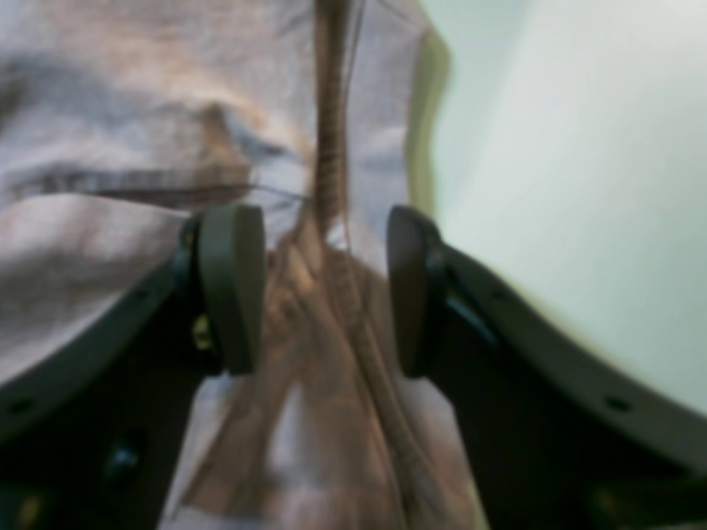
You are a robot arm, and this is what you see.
(1) Depth-wise, which is further back, the t-shirt at pixel (36,147) or the surface at (126,363)?
Solution: the t-shirt at pixel (36,147)
(2) Who is nearer to the camera, the surface at (428,319) or the surface at (333,396)?
Solution: the surface at (428,319)
(3) Is the surface at (335,161) less than 4 in out from the lens? Yes or no?
Solution: no
(4) Estimate how far from the lens the surface at (433,124) is.
Solution: about 5.8 in
(5) distance from camera to the darker ribbed collar at pixel (330,147)?
Solution: about 5.6 in
(6) Please estimate how far the darker ribbed collar at pixel (330,147) lies from the t-shirt at pixel (36,147).
Solution: about 3.6 in
